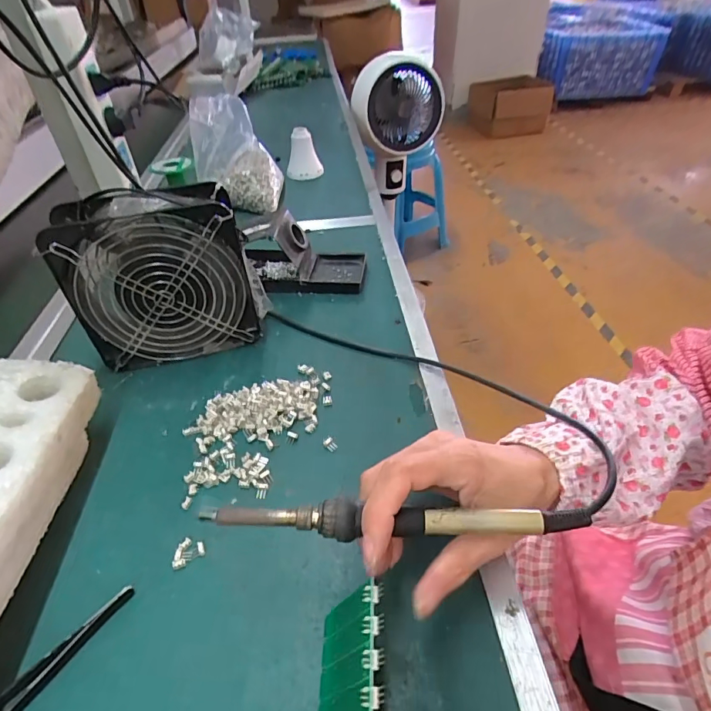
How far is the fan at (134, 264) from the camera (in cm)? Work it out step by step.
Edges: (53, 277), (239, 232)
Real span ~ 17.9 cm
Span in the image = sqrt((239 - 53)**2 + (277 - 232)**2) = 191 px
Focal length ~ 450 px
Distance from the camera = focal length * real span / span in the image = 450 * 17.9 / 191 = 42.2 cm
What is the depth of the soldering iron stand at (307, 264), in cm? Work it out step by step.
Edges: (246, 253), (365, 256)
Real span ~ 14.2 cm
Span in the image = sqrt((365 - 246)**2 + (256 - 253)**2) = 119 px
Distance from the camera = focal length * real span / span in the image = 450 * 14.2 / 119 = 53.7 cm
